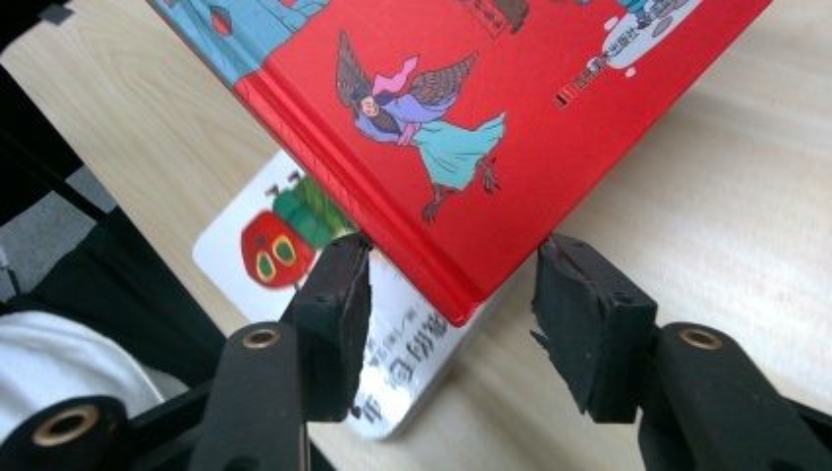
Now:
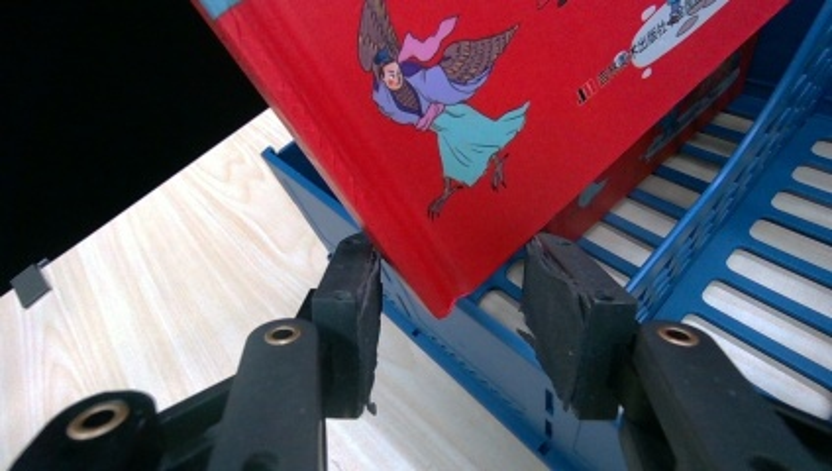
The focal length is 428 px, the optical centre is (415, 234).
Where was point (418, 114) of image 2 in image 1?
moved
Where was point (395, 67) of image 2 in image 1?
moved
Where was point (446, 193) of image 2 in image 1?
moved
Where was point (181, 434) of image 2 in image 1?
on the gripper
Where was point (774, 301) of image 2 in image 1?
out of view
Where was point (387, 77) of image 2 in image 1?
moved
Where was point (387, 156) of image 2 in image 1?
moved
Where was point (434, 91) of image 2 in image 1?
moved
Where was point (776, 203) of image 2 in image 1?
out of view
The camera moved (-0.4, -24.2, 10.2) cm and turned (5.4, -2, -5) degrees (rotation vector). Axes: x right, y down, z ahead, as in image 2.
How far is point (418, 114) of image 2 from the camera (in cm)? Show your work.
Match in image 1: it moved, so can't triangulate
Estimated depth: about 8.1 cm
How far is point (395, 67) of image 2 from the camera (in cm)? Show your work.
Match in image 1: it moved, so can't triangulate
Estimated depth: about 7.6 cm
